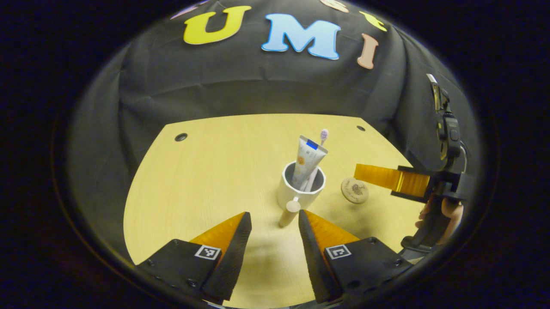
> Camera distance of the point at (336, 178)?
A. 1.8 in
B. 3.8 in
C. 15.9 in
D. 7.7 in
C
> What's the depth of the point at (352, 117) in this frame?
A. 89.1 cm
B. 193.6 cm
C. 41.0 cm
A
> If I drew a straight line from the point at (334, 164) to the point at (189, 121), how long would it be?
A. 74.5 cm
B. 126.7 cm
A
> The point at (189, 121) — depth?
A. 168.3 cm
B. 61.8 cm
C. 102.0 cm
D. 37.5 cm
B
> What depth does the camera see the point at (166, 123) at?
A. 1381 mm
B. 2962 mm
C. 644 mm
C
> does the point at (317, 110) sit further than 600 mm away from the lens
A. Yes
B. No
A
